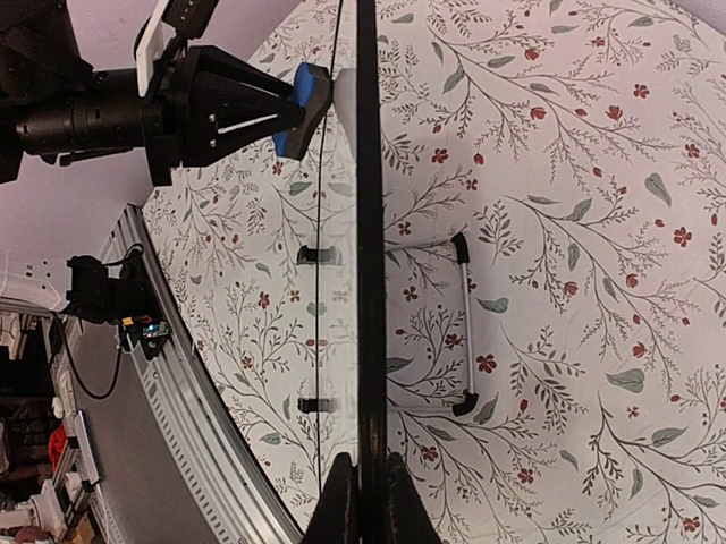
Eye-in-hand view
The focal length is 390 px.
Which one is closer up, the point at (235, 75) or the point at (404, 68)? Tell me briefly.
Closer: the point at (235, 75)
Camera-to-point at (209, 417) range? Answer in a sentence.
The depth is 44.6cm.
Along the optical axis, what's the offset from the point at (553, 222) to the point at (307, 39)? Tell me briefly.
Something like 18.7cm.
